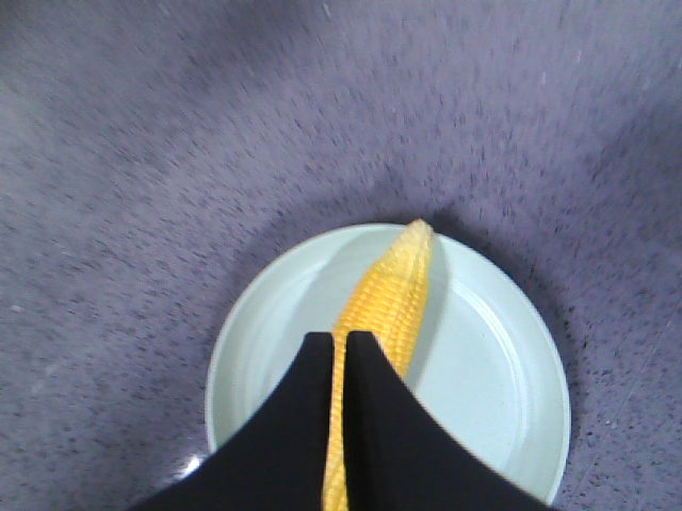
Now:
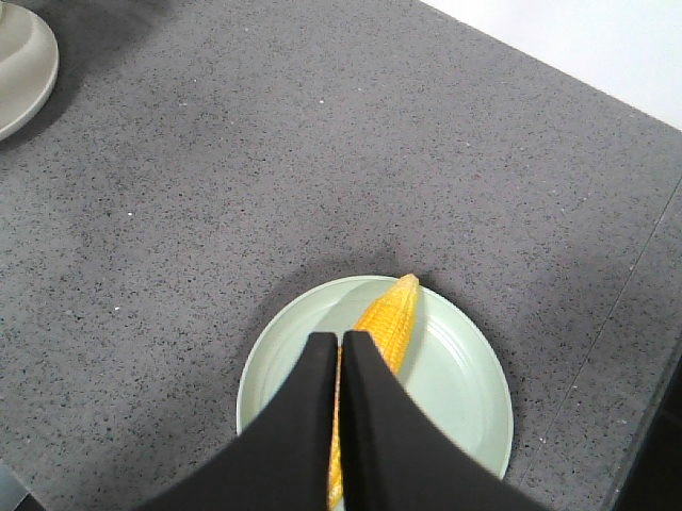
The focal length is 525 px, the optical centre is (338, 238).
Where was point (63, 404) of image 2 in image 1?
[16, 412]
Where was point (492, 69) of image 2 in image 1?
out of view
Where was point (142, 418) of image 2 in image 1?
[106, 425]
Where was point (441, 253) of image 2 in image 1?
[467, 175]
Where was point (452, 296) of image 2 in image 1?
[483, 237]
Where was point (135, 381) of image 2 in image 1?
[93, 381]
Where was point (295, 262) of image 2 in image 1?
[270, 208]
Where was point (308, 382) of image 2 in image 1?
on the gripper
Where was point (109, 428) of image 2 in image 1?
[71, 439]
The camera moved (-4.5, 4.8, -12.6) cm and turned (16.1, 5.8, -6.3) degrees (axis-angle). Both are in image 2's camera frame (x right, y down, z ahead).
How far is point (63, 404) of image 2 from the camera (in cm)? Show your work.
Match in image 1: (16, 412)
Lens distortion: small
With the camera's turn undone = (16, 412) rotated by (-16.1, -5.8, 6.3) degrees = (-149, 570)
Parallax in x = -149 - 63 = -212 px
Pixels from centre = -149 - 338 = -487 px
Depth = (focal length * move right - pixels from centre * move ahead) / parallax = (525 * (-4.5) - (-487) * (-12.6)) / (-212) = (-2362.5 - 6136.2) / (-212) = -8498.7 / (-212) = 40.1 cm
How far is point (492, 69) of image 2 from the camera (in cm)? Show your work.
Match in image 1: out of view, so can't triangulate
Depth ≈ 55.7 cm
